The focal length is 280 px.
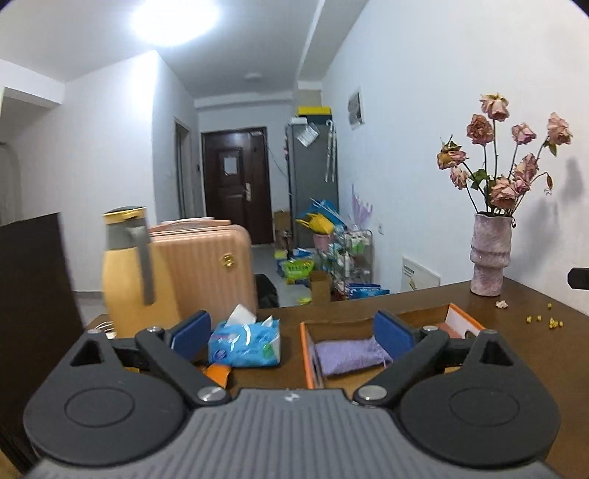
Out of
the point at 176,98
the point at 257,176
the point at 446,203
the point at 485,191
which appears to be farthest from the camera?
the point at 257,176

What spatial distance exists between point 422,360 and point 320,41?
305.7 cm

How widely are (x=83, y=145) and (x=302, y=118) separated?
2588 millimetres

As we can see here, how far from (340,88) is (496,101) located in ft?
8.165

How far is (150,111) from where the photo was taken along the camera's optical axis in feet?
7.575

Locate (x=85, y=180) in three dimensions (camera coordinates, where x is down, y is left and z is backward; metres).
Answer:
(-0.726, 2.299, -2.331)

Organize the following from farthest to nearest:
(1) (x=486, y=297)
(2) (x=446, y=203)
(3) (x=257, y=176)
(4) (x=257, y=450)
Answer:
(3) (x=257, y=176) → (2) (x=446, y=203) → (1) (x=486, y=297) → (4) (x=257, y=450)

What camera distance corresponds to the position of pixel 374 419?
0.160 ft

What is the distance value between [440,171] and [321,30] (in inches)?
75.84

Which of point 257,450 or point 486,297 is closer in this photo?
point 257,450

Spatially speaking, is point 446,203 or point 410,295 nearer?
point 410,295

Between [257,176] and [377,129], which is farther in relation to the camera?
[257,176]

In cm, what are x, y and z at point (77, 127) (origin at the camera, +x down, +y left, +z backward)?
(-135.2, 246.3, -219.5)

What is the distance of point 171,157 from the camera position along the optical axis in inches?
120.20

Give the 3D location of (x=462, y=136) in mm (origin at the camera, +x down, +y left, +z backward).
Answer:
(-476, -736, -962)

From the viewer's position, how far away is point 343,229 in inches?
97.40

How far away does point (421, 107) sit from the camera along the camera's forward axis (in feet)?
4.060

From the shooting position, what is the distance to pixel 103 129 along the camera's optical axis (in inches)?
88.92

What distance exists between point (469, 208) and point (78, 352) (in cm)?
127.4

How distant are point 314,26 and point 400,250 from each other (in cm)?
215.5

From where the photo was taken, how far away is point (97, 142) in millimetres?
2273

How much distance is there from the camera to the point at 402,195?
1641 millimetres

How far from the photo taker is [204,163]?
4577mm
